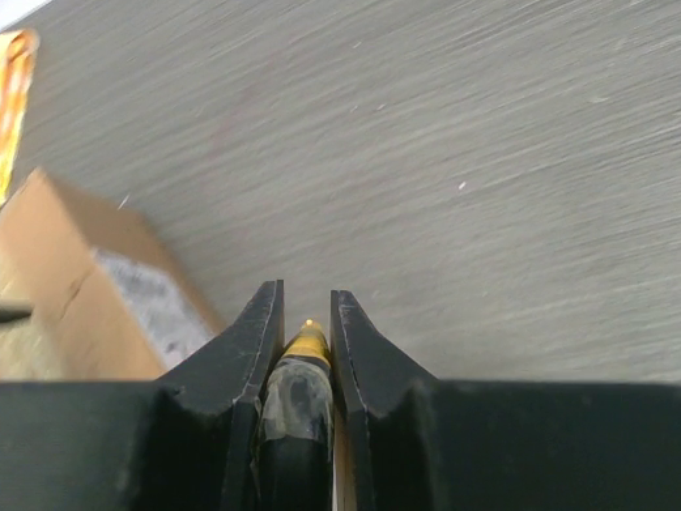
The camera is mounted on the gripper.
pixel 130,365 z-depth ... 27.7 centimeters
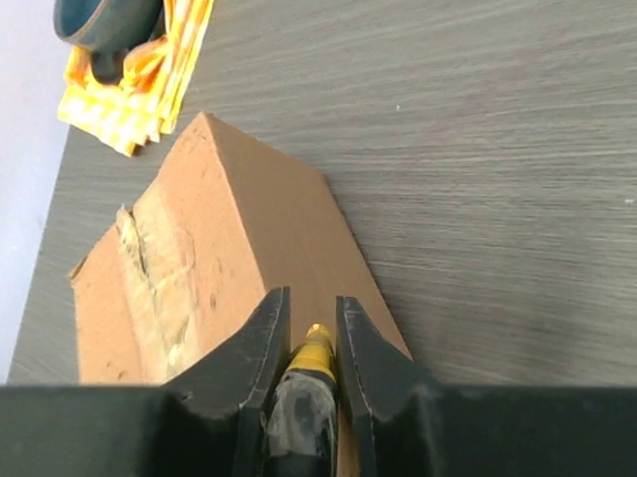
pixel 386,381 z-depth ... 8.2 centimeters
